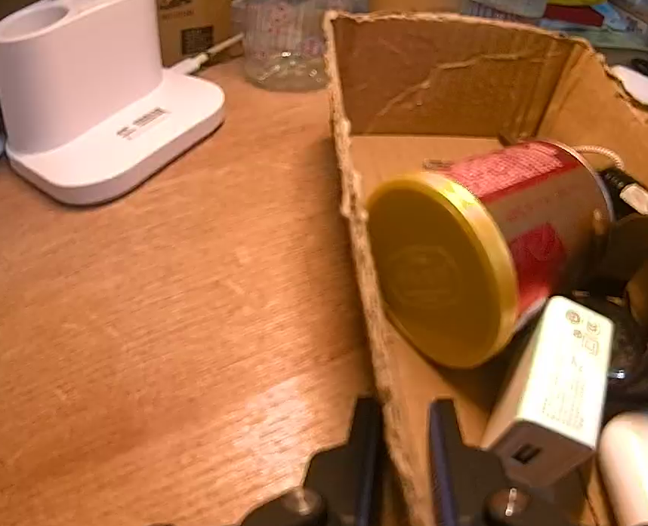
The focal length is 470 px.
Tell me how far into the scene the white charger block seen at (x=553, y=392) sits, measured from the camera. Not visible? Then just say "n/a".
About 10 cm from the camera.
What's the z-distance of pixel (x=152, y=254) from the camera?
I'd say 17 cm.
